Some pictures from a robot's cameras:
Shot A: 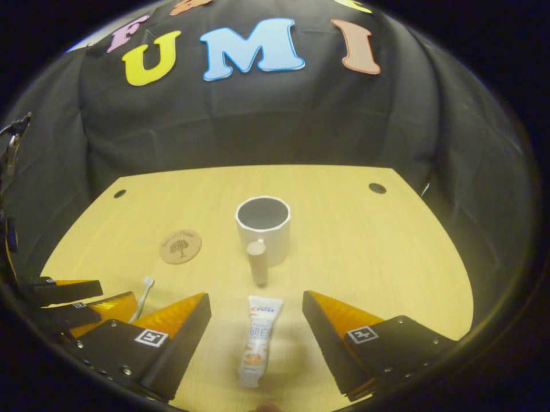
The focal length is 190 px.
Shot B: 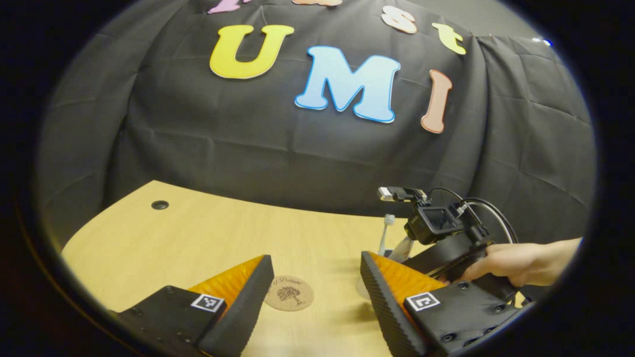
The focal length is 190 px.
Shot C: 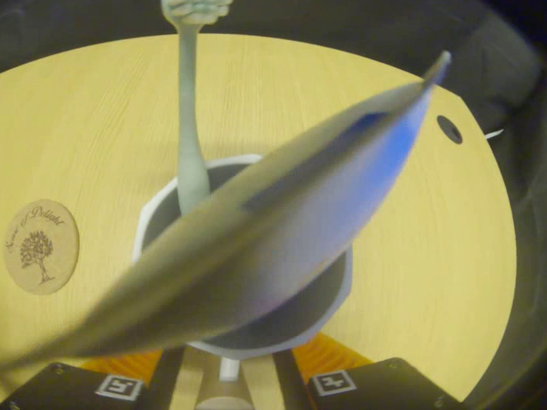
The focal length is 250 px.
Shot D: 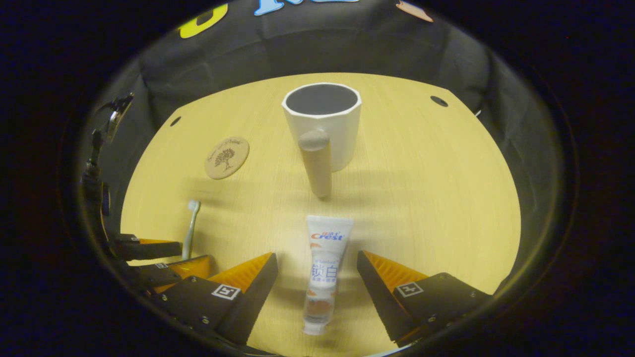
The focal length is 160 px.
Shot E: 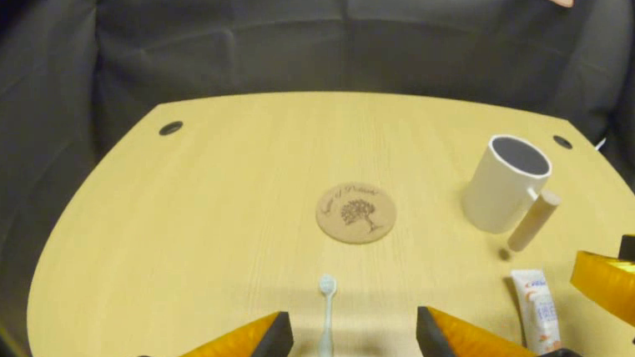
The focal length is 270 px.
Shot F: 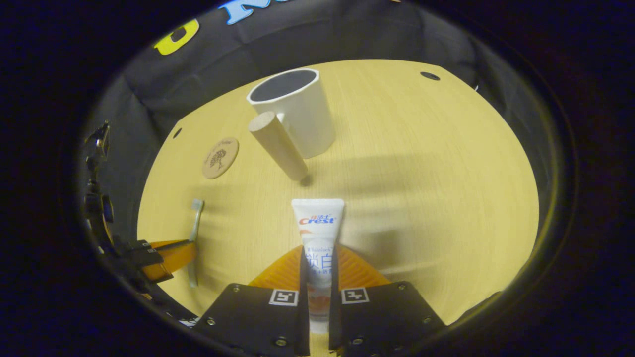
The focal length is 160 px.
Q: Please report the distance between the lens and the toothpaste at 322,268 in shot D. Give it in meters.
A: 0.133
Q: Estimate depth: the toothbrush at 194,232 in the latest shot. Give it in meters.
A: 0.187
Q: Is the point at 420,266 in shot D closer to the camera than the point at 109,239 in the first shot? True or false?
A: True.
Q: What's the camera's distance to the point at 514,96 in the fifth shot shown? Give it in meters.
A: 0.659
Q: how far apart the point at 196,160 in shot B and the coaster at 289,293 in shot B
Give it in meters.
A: 0.698
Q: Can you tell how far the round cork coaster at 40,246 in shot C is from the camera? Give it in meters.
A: 0.128
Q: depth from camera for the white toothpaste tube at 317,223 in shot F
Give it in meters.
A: 0.143
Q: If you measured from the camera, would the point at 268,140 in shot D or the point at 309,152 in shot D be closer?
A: point at 309,152 in shot D
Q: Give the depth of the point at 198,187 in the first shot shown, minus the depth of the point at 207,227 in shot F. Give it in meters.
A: 0.300
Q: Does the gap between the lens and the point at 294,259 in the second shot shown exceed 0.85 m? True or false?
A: False.
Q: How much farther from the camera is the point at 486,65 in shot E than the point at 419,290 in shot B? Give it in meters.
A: 0.548
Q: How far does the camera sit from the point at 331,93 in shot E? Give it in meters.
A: 0.636
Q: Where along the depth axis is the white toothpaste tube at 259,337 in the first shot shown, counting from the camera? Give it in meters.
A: 0.165
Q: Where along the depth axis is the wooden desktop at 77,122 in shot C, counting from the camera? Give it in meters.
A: 0.176
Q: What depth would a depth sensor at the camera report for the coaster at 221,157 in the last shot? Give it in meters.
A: 0.235
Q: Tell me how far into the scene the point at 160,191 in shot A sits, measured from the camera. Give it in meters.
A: 0.480
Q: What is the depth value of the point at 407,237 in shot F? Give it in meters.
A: 0.129
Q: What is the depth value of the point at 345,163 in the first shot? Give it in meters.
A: 0.638
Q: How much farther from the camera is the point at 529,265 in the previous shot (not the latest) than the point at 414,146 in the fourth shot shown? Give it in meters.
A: 0.033
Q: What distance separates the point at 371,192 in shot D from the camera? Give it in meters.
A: 0.184
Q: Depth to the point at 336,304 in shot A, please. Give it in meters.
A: 0.115
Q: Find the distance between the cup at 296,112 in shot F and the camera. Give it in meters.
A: 0.126
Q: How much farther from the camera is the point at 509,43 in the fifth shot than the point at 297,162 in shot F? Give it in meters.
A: 0.418
